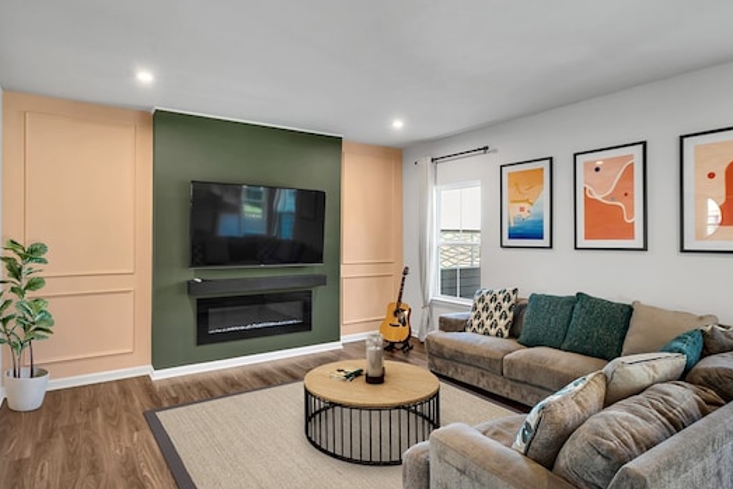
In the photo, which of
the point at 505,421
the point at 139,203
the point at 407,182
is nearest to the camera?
the point at 505,421

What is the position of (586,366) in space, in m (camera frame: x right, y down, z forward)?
(1.57, 0.87, 3.17)

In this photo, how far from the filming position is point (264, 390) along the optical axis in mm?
3892

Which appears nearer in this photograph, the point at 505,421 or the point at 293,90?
the point at 505,421

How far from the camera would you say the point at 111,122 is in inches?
165

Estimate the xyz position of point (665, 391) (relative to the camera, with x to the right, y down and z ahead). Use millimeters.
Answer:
(1099, 541, 1637)

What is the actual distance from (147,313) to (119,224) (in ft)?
2.92

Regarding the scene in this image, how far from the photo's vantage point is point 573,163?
403 cm

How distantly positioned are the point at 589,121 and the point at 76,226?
15.4 ft

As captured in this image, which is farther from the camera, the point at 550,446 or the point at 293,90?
the point at 293,90

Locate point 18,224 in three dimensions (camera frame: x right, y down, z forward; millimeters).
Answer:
(-2966, -169, 3809)

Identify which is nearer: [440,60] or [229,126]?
[440,60]

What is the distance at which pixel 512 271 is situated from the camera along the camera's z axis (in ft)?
15.1

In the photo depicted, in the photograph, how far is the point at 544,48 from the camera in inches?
112

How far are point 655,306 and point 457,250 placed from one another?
2320 mm

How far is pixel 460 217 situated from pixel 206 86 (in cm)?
317

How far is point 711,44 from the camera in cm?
279

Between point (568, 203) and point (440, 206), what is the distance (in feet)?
5.95

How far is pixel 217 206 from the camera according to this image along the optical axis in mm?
4457

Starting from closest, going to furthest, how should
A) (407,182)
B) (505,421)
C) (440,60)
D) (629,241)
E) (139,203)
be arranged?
(505,421) < (440,60) < (629,241) < (139,203) < (407,182)

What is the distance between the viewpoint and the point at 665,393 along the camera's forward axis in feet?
5.34

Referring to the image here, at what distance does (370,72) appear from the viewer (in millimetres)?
3290

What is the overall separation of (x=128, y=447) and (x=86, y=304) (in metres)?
1.77
